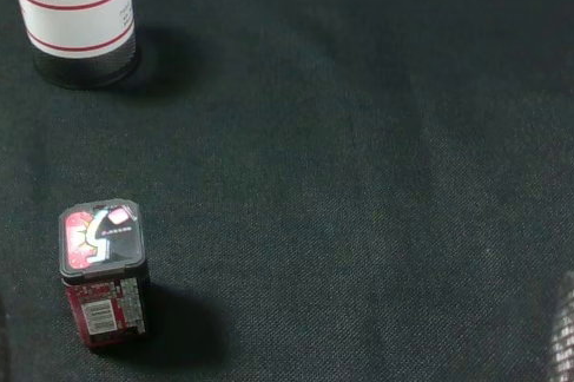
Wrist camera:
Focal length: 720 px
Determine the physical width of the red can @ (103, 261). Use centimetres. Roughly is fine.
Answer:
The breadth of the red can @ (103, 261) is about 4 centimetres.
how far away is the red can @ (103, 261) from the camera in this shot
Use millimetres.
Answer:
The red can @ (103, 261) sits 351 millimetres from the camera.
